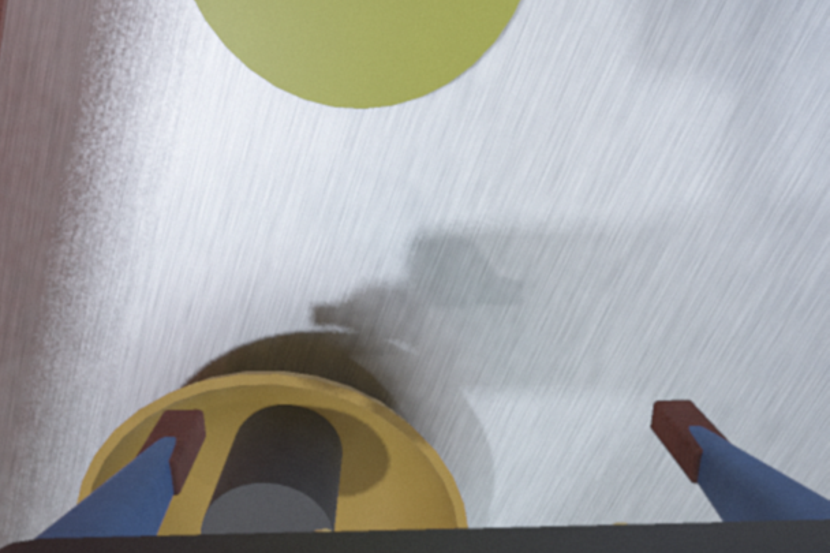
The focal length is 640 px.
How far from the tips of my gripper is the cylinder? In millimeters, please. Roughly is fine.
51 mm
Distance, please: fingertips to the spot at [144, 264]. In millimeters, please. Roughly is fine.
101 mm
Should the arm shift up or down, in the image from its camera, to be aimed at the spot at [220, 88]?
Up
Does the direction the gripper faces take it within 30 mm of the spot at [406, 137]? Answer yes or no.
No
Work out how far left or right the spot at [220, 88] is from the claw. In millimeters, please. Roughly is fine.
52 mm left
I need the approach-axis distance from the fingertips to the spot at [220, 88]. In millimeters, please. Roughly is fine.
59 mm
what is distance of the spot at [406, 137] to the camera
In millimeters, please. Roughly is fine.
175 mm
